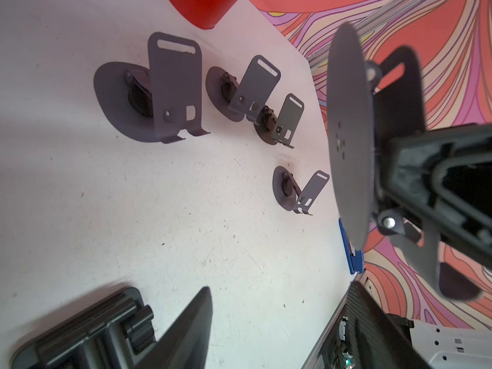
Q: Is the black folded stand at (82, 331) left or right of the gripper, and by how much (cm)?
A: For the fingers to line up with the black folded stand at (82, 331), the hand should shift 12.6 cm to the left.
Q: Along the gripper's forward direction, how far do the fingertips have left to the black folded stand at (82, 331) (cm)?
A: Along the gripper's pointing direction, the black folded stand at (82, 331) lies ahead of the fingertips by 1.7 cm.
Q: Would you say the end effector should go up or down, in its camera view, to point directly at the black folded stand at (82, 331)?
A: For pointing at the black folded stand at (82, 331), the required shift in the wrist image is down.
